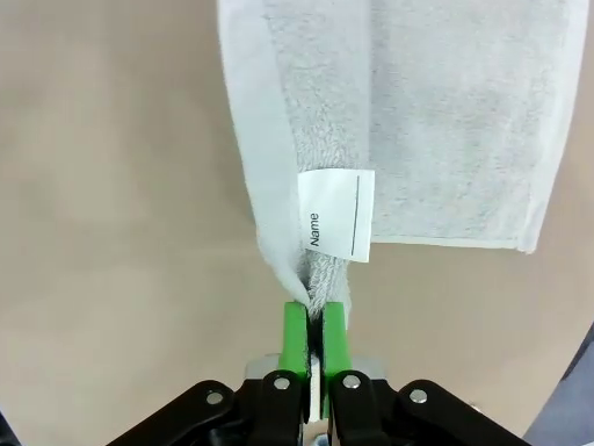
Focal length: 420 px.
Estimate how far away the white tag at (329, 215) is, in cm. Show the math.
Real span ≈ 2.7 cm
Edge pixels: (299, 215), (372, 215)
Span in the image = 372 - 299 = 73 px
Distance = focal length · real span / span in the image = 420 · 2.7 / 73 = 15.5 cm
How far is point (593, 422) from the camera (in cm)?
195.3
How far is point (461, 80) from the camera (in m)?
0.221
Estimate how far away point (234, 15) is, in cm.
19.0
